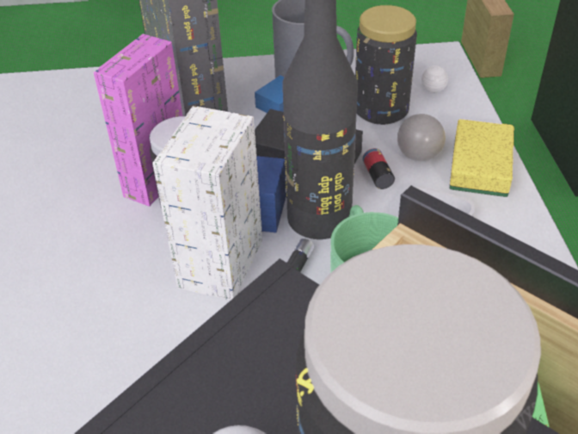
Between the ball at (421,138) and the spot at (119,193), how far is it? Measure in cm.
Answer:
approximately 37.4 centimeters
What distance is the ball at (421,138) from the camera at? Measure in cm.
Answer:
approximately 90.2 centimeters
What's the camera's distance to the sponge at (482,158)? Measure in cm.
Answer:
approximately 90.1 centimeters
